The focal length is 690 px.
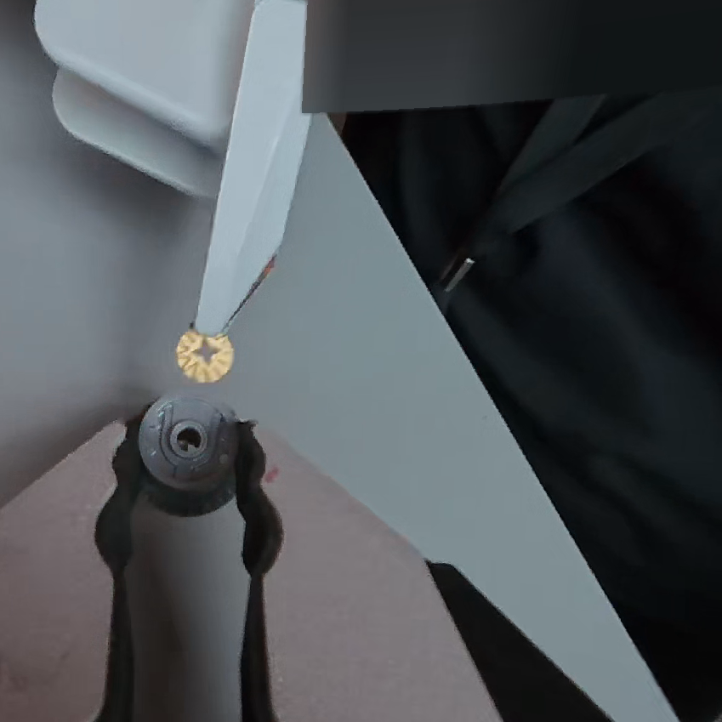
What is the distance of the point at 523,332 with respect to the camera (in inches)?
11.91

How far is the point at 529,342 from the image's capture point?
0.30m

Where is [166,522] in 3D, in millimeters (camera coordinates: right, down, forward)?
(-51, 42, 168)

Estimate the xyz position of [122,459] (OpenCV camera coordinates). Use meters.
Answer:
(-0.041, 0.017, 0.111)

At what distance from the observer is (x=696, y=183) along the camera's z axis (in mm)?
267

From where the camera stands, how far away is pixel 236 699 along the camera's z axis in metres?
0.15

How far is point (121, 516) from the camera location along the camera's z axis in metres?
0.10

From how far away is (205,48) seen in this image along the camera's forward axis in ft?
0.50

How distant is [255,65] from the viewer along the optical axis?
0.474ft

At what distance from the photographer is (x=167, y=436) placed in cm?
13.0

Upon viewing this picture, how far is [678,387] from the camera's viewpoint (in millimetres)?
281
